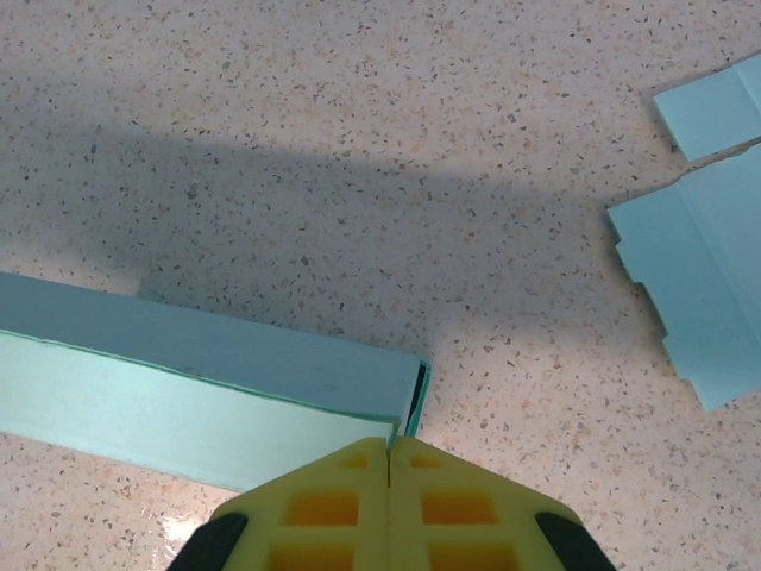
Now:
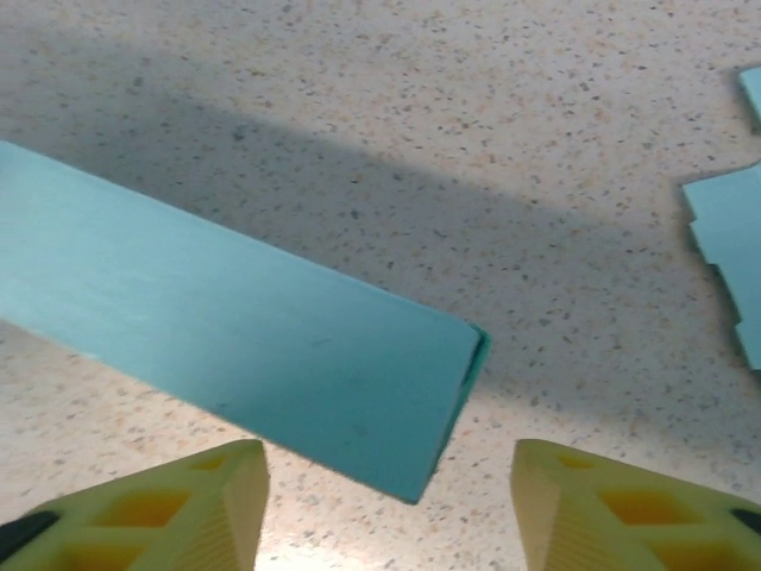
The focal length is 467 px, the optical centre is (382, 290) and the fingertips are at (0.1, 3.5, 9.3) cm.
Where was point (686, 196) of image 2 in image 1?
[611, 219]
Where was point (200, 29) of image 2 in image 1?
[146, 92]
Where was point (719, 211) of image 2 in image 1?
[644, 229]
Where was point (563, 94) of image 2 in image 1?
[492, 127]
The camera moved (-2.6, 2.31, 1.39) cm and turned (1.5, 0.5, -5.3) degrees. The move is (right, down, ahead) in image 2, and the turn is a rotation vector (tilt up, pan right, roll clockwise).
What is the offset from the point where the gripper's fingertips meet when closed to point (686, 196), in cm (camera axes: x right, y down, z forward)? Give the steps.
Same point in image 1: (611, 219)
Lens distortion: small
Corrected for the turn = (611, 219) rotated by (-1.5, -0.5, 5.3) degrees = (610, 253)
Shift in x = 610 - 686 = -76 px
Pixels from centre = 610 - 382 = 228 px
Depth = (focal length · move right - pixels from centre · move ahead) / shift = (467 · (-2.6) - 228 · 1.39) / (-76) = (-1214.2 - 316.92) / (-76) = -1531.12 / (-76) = 20.1 cm
Right of the camera ≈ 13.3 cm
Down from the camera ≈ -4.1 cm
From the fingertips = (right, down, depth) - fingertips = (13.3, -4.1, 20.1) - (0.1, 3.5, 9.3) = (13.2, -7.6, 10.8) cm
If I closed now, would that point be between the fingertips? no
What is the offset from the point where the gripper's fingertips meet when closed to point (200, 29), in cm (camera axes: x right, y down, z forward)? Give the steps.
Same point in image 1: (146, 92)
Lens distortion: small
Corrected for the turn = (146, 92) rotated by (-1.5, -0.5, 5.3) degrees = (162, 85)
Shift in y = 85 - 29 = 56 px
Pixels from centre = 85 - 290 = -205 px
Depth = (focal length · move down - pixels from centre · move ahead) / shift = (467 · 2.31 - (-205) · 1.39) / 56 = (1078.77 - (-284.95)) / 56 = 1363.72 / 56 = 24.4 cm
Right of the camera ≈ -9.6 cm
Down from the camera ≈ -13.9 cm
From the fingertips = (right, down, depth) - fingertips = (-9.6, -13.9, 24.4) - (0.1, 3.5, 9.3) = (-9.7, -17.4, 15.1) cm
If I closed now, would that point be between the fingertips? no
